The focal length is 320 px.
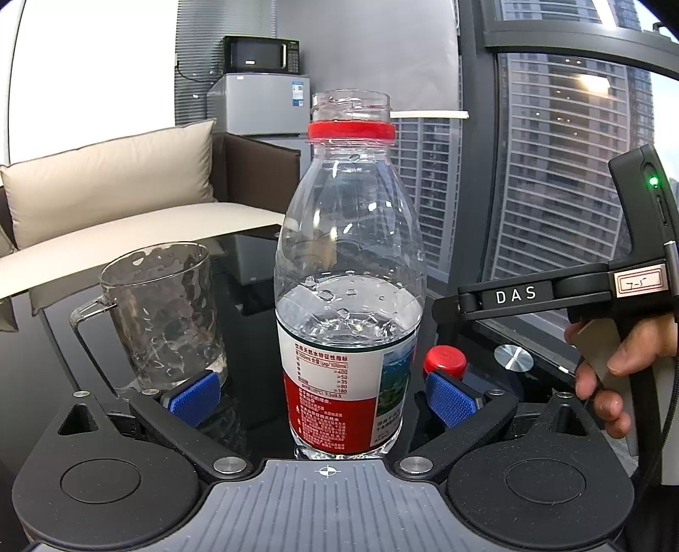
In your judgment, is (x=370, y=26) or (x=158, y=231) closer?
(x=158, y=231)

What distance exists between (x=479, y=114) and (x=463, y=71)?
18.0 cm

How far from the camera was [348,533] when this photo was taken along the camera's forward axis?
0.146 feet

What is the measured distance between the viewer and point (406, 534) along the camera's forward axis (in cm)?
4.3

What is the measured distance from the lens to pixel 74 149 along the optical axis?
88.2 centimetres

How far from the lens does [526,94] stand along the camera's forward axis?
830mm

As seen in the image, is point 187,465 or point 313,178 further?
point 313,178

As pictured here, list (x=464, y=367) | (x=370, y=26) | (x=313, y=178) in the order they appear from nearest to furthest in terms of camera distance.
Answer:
(x=313, y=178) < (x=464, y=367) < (x=370, y=26)

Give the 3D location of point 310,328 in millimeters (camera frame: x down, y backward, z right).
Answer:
(12, -125, -6)

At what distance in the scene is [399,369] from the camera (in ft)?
0.45

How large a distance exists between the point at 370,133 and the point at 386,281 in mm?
55

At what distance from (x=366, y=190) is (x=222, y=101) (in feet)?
5.70

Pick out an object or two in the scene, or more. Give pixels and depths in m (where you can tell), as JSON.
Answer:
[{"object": "uncapped clear water bottle", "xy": [350, 297]}, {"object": "red cap", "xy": [444, 361], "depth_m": 0.233}, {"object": "empty glass mug", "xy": [164, 314]}, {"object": "metal disc", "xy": [514, 357], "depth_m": 0.253}]

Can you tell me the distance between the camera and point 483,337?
28.2cm

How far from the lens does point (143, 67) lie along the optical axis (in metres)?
1.08

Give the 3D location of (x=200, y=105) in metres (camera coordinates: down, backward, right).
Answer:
(-1.245, -1.672, -0.820)

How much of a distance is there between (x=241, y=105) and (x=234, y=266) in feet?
4.44

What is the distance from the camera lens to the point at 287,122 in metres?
1.53
